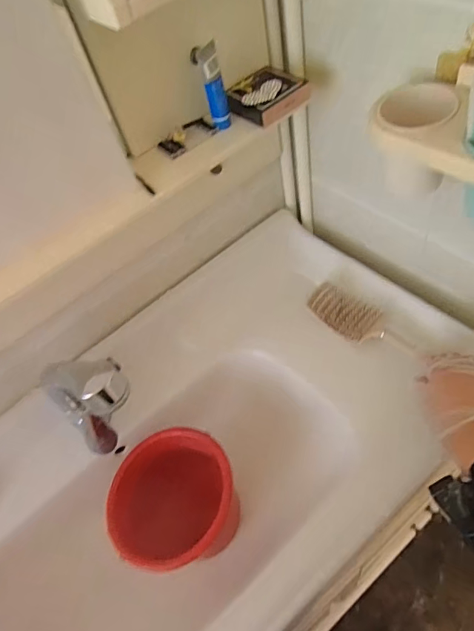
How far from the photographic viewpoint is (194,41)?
1.830 ft

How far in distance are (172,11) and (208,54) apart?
0.069 metres

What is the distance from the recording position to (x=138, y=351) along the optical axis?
2.524 feet

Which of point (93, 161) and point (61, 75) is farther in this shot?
point (93, 161)

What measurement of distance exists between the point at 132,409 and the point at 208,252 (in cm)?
30.3

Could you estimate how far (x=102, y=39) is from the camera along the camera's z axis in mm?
482

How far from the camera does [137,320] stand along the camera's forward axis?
2.532ft

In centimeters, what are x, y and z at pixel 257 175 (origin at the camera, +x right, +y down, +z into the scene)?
(3.4, -23.7, 74.9)

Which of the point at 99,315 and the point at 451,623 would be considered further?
the point at 451,623

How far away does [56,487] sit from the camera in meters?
0.715

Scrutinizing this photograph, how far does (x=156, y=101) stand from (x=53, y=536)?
2.218 ft

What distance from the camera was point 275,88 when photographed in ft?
1.867

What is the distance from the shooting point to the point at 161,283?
768 millimetres

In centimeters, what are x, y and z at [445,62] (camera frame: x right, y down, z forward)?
(21.9, -26.7, 46.6)

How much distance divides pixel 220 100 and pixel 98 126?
0.510 feet

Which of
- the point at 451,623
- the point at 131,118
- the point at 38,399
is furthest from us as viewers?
the point at 451,623

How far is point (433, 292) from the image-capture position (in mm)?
704

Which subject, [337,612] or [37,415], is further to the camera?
[337,612]

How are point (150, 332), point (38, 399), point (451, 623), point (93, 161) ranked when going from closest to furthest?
point (93, 161), point (38, 399), point (150, 332), point (451, 623)

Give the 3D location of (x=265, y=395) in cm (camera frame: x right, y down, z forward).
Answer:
(4.9, 13.6, 75.3)

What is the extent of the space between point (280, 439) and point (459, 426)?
29.7cm

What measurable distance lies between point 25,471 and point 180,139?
1.825 feet

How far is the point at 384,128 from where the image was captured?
0.464 meters
